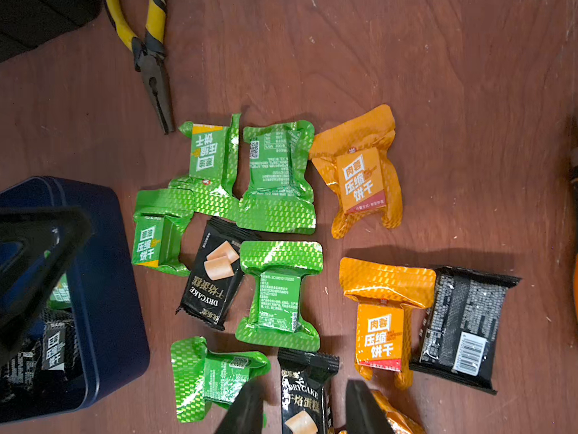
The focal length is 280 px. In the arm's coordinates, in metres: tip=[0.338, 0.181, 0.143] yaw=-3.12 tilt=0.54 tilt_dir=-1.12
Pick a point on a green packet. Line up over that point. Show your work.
Green packet: at (278, 262)
Where the gripper would land: (351, 313)
Gap right in the image ≈ -0.056 m
Gap up in the image ≈ 0.037 m
Image right, in the arm's axes = (cos(yaw), sin(yaw)) = (cos(-3.12), sin(-3.12)) = (-1.000, -0.022)
Image up, in the arm's axes = (-sin(yaw), cos(yaw)) = (0.022, -1.000)
Move = gap right × image right + gap up × image up = -0.056 × (-1.000, -0.022) + 0.037 × (0.022, -1.000) = (0.057, -0.036) m
Goal = tip + move = (0.338, 0.181) + (0.057, -0.036) = (0.395, 0.145) m
Length of the move = √(0.057² + (-0.036)²) = 0.067 m
Already lined up (within 0.02 m)? 0.067 ≥ 0.02, so no
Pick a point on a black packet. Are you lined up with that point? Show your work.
Black packet: at (460, 324)
Where the gripper would land: (351, 313)
Gap right in the image ≈ 0.074 m
Gap up in the image ≈ 0.002 m
Image right, in the arm's axes = (cos(yaw), sin(yaw)) = (cos(-3.12), sin(-3.12)) = (-1.000, -0.022)
Image up, in the arm's axes = (-sin(yaw), cos(yaw)) = (0.022, -1.000)
Move = gap right × image right + gap up × image up = 0.074 × (-1.000, -0.022) + 0.002 × (0.022, -1.000) = (-0.074, -0.004) m
Goal = tip + move = (0.338, 0.181) + (-0.074, -0.004) = (0.264, 0.177) m
Length of the move = √((-0.074)² + (-0.004)²) = 0.074 m
Lined up (within 0.02 m)? 0.074 ≥ 0.02, so no
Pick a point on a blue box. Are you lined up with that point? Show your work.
Blue box: at (110, 329)
Where the gripper would land: (351, 313)
Gap right in the image ≈ -0.203 m
Gap up in the image ≈ -0.020 m
Image right, in the arm's axes = (cos(yaw), sin(yaw)) = (cos(-3.12), sin(-3.12)) = (-1.000, -0.022)
Image up, in the arm's axes = (-sin(yaw), cos(yaw)) = (0.022, -1.000)
Move = gap right × image right + gap up × image up = -0.203 × (-1.000, -0.022) + (-0.020) × (0.022, -1.000) = (0.203, 0.024) m
Goal = tip + move = (0.338, 0.181) + (0.203, 0.024) = (0.541, 0.205) m
Length of the move = √(0.203² + 0.024²) = 0.204 m
Lined up (within 0.02 m)? 0.204 ≥ 0.02, so no
